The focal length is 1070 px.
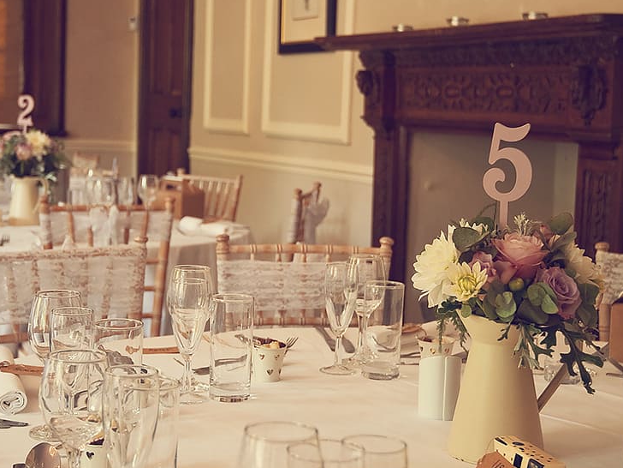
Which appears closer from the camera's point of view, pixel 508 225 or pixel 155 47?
pixel 508 225

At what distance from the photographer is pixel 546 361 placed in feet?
6.78

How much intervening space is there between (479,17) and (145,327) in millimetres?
1986

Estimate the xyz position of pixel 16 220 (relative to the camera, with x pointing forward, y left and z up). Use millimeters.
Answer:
(4146, 1156, 52)

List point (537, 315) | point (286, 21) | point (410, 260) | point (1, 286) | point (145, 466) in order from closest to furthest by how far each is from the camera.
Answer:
1. point (145, 466)
2. point (537, 315)
3. point (1, 286)
4. point (410, 260)
5. point (286, 21)

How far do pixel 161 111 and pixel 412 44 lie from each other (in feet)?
11.7

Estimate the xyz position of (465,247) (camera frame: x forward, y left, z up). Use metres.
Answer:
(1.47, -0.21, -0.02)

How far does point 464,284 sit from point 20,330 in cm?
123

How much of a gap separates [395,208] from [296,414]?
3359mm

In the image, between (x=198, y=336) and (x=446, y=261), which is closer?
(x=446, y=261)

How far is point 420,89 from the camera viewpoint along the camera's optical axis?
4706 millimetres

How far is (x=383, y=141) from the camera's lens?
16.4 feet

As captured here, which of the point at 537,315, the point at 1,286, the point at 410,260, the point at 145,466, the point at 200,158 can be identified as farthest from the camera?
the point at 200,158

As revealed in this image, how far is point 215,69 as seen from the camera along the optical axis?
6869 mm

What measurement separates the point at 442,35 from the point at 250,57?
2.28m

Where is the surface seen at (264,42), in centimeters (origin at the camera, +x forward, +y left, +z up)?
(625, 27, 112)

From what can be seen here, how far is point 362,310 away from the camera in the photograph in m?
1.96

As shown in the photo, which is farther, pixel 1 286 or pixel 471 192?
pixel 471 192

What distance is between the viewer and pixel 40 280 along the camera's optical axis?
7.61 feet

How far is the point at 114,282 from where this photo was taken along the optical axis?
2.47 meters

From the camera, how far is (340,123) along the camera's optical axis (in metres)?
5.50

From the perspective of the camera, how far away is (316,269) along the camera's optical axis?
2577 mm

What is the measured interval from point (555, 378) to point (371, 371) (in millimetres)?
472
